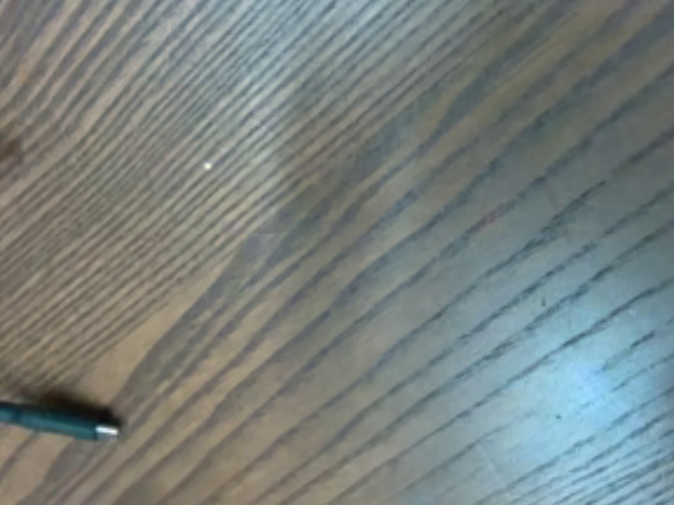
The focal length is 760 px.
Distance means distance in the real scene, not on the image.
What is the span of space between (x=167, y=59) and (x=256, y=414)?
0.343 ft

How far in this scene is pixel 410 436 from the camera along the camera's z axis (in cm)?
21.9

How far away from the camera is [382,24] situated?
0.583 ft

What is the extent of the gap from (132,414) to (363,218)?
3.93 inches

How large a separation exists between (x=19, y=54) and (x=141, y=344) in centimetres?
8.6

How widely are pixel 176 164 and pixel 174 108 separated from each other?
0.048 feet

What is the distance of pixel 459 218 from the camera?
192mm

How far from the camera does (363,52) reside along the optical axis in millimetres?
181

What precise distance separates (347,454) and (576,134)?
11.4cm

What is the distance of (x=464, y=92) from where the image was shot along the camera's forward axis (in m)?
0.180

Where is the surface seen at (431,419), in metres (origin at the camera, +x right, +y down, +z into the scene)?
(0.027, 0.048, 0.216)

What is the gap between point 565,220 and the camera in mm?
187

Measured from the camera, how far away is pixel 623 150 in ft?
0.585

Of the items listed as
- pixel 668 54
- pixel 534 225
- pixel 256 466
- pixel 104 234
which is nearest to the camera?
pixel 668 54

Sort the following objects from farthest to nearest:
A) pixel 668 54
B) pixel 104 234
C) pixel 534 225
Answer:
pixel 104 234
pixel 534 225
pixel 668 54

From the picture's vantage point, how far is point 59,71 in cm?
19.6

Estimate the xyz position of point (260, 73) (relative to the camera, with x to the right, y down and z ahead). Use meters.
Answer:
(-0.018, -0.044, 0.187)

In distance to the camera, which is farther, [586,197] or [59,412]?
[59,412]

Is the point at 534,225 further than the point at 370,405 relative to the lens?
No

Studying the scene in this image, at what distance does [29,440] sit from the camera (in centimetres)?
24.6

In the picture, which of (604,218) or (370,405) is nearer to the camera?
(604,218)

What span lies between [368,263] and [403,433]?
0.054m

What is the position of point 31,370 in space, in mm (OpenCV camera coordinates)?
(-94, 37, 235)
